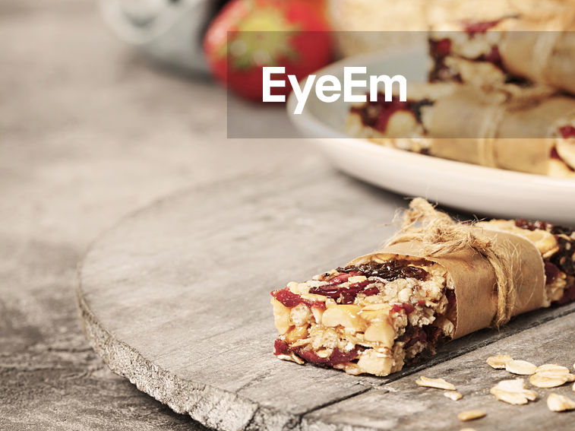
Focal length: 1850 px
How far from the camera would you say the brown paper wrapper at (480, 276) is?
19.0 inches
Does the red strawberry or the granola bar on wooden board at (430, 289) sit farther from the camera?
the red strawberry
